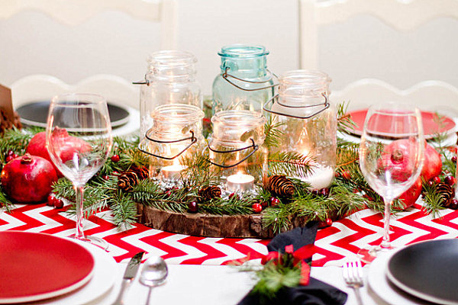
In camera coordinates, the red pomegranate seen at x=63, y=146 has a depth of 117.9 centimeters.
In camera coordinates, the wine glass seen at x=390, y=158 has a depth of 117.2 centimeters.
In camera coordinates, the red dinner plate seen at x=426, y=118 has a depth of 174.9 centimeters.
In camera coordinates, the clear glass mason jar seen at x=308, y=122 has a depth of 132.3 centimeters.
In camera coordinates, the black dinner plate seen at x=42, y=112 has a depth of 179.9 centimeters.
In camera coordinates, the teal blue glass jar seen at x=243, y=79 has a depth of 141.2 centimeters.
